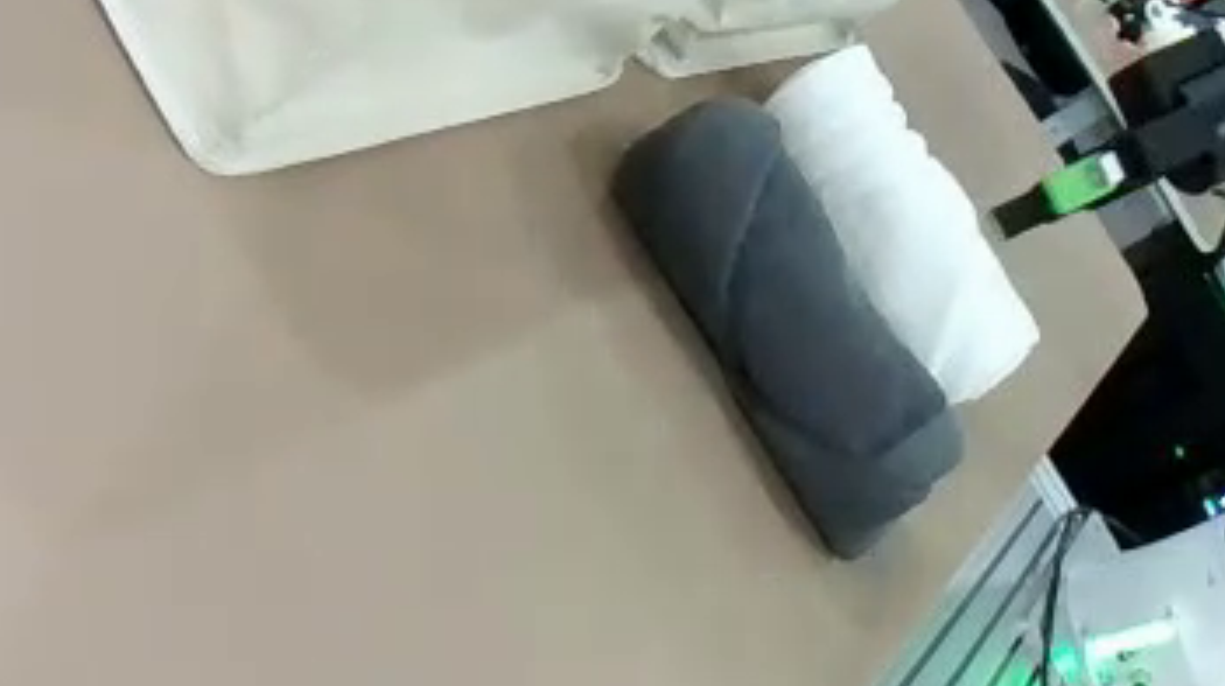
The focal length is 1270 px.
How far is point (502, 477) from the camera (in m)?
0.475
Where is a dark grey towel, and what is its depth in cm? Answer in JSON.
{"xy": [855, 425], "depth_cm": 56.3}
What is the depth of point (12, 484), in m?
0.332
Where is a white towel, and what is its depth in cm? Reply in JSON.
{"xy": [901, 215], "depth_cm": 68.3}
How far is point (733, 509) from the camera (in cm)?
56.6
